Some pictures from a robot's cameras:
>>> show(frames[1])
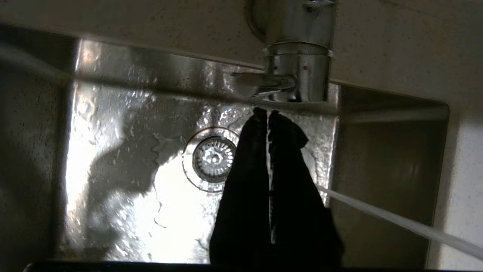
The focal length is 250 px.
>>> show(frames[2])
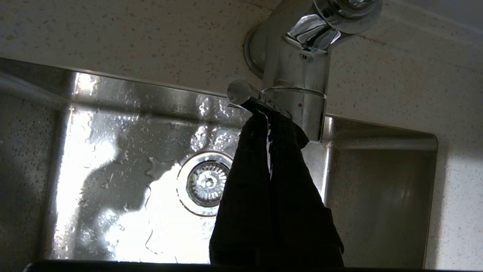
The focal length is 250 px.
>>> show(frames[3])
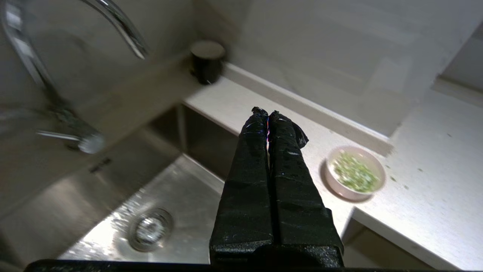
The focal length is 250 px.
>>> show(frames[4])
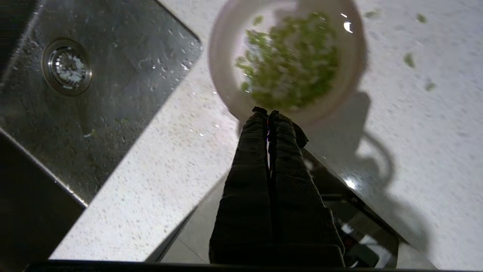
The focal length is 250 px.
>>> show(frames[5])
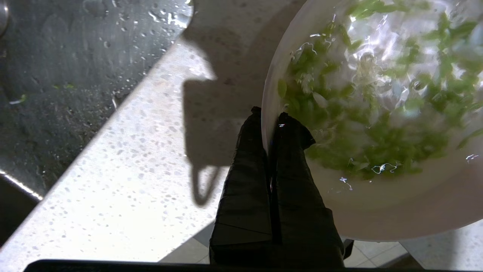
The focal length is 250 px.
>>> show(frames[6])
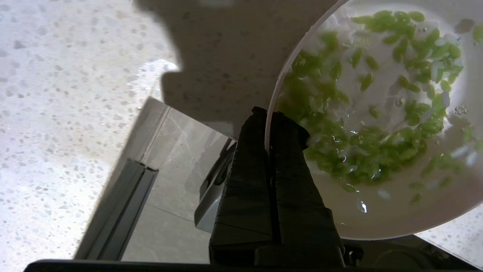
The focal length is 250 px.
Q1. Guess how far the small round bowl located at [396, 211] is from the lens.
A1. 16.3 centimetres

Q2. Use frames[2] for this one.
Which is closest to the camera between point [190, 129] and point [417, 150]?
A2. Point [417, 150]

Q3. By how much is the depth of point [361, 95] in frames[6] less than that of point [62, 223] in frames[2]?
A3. 23.4 centimetres

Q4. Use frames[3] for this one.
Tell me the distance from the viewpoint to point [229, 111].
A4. 65.4 centimetres

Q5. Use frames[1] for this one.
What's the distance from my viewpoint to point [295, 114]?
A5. 46.1 centimetres

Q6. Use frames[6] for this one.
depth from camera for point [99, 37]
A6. 11.7 centimetres

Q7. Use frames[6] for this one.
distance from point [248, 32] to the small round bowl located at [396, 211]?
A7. 14.9 centimetres

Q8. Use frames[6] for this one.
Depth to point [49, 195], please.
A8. 15.5 centimetres

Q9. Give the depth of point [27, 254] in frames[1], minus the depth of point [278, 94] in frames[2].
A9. 19.3 centimetres

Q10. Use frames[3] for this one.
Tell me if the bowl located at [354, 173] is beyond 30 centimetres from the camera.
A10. Yep

